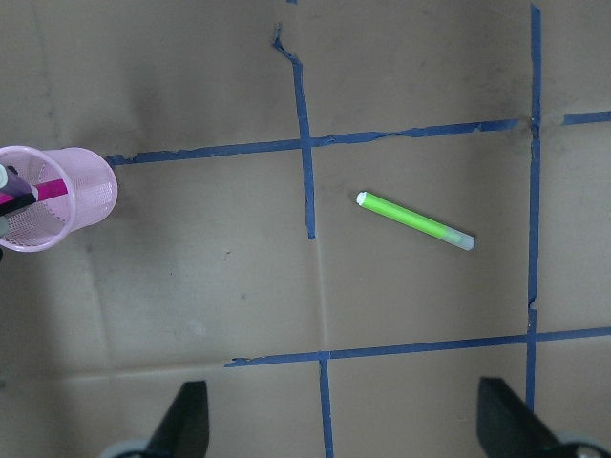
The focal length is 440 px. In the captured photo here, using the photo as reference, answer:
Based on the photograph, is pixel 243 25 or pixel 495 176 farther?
pixel 495 176

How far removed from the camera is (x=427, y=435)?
0.53 metres

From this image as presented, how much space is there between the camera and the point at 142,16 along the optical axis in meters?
0.43

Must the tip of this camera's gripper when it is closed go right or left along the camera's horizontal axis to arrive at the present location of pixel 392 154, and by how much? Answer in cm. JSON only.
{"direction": "right", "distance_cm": 7.4}

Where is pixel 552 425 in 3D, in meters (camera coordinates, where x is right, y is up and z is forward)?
(0.288, -0.238, 0.524)

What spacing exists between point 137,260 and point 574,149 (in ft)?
1.57

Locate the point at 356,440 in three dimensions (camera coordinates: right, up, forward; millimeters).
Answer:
(54, -256, 526)

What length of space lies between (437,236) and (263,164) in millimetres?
198

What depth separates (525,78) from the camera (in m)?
0.45

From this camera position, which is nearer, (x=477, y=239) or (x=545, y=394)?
(x=477, y=239)

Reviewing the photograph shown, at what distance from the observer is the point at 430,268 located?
1.586 ft

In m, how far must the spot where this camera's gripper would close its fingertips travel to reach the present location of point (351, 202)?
0.32

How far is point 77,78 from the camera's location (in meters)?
0.44

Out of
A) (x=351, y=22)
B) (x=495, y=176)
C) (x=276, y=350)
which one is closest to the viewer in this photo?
(x=351, y=22)

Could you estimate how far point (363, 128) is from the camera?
0.45 meters

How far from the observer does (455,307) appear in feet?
1.62

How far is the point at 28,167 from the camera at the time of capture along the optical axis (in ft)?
1.39

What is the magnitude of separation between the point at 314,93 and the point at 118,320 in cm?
32.8

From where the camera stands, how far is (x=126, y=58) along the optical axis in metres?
0.44

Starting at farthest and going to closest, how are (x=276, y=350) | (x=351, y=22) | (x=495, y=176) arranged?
(x=276, y=350) → (x=495, y=176) → (x=351, y=22)

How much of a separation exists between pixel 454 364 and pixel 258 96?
1.209 ft

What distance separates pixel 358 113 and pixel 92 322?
1.219ft

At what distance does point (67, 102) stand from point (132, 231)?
145 millimetres

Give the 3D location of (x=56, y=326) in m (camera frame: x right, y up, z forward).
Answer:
(-0.285, -0.113, 0.494)

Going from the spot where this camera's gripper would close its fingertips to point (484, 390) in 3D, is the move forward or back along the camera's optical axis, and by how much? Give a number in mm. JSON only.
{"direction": "back", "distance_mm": 20}

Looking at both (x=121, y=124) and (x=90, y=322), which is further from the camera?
(x=90, y=322)

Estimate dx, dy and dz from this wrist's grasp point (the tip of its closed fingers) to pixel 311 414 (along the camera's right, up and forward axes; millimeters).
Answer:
(-10, -161, 359)
